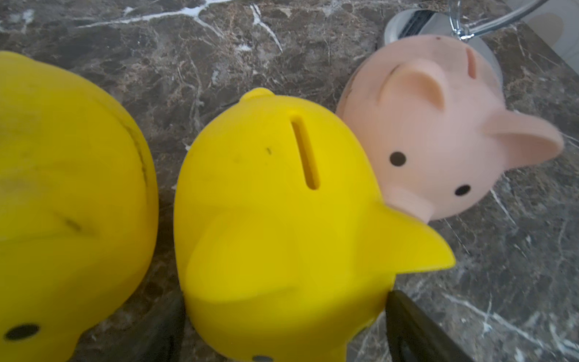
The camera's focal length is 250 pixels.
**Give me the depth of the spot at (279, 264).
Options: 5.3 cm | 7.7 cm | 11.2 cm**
7.7 cm

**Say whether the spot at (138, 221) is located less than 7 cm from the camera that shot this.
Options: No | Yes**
No

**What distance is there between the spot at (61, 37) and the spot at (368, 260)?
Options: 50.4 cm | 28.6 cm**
28.6 cm

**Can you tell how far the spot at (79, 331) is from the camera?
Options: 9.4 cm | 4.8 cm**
9.4 cm

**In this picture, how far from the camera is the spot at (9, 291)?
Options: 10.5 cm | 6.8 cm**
6.8 cm

